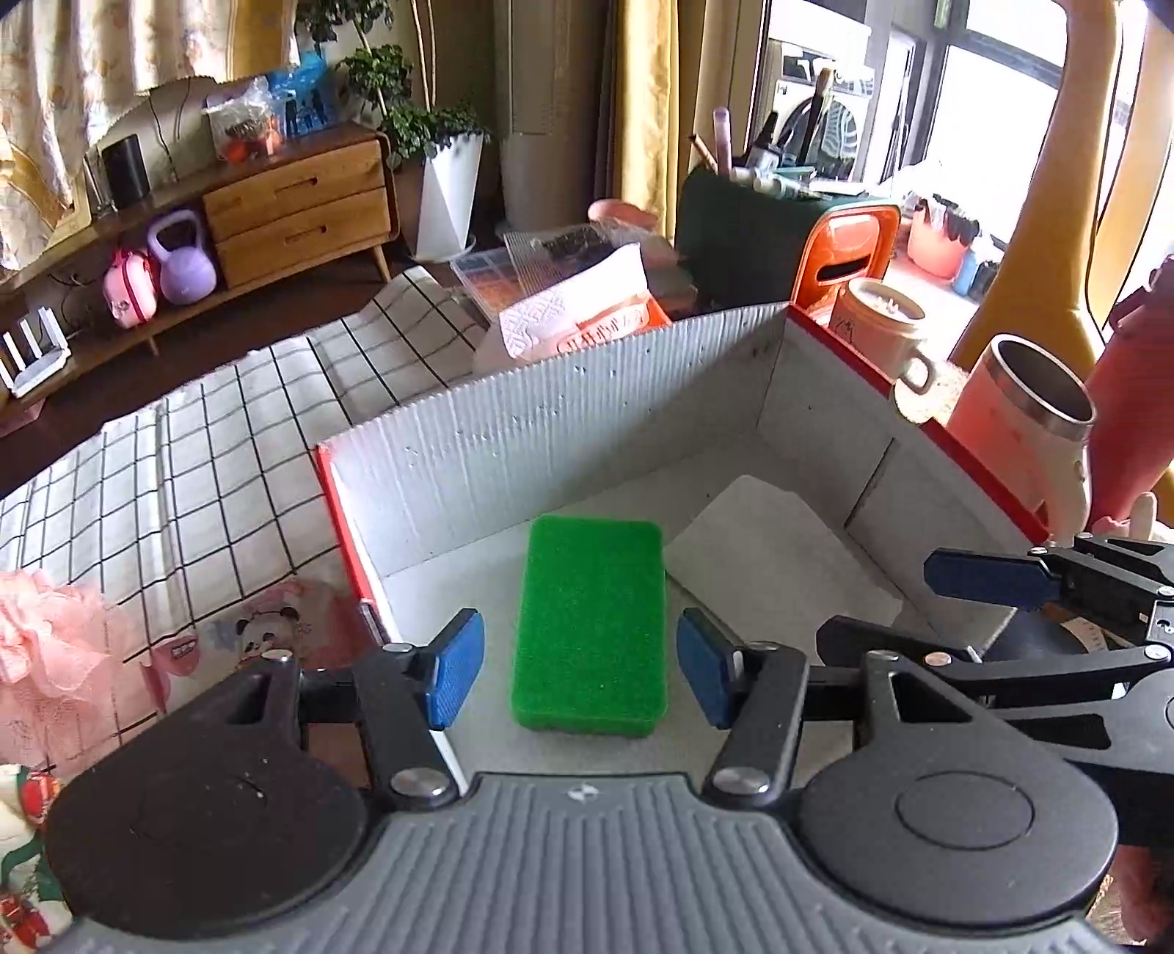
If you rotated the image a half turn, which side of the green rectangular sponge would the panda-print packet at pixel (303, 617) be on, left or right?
Right
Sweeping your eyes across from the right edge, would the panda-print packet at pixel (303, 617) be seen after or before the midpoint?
After
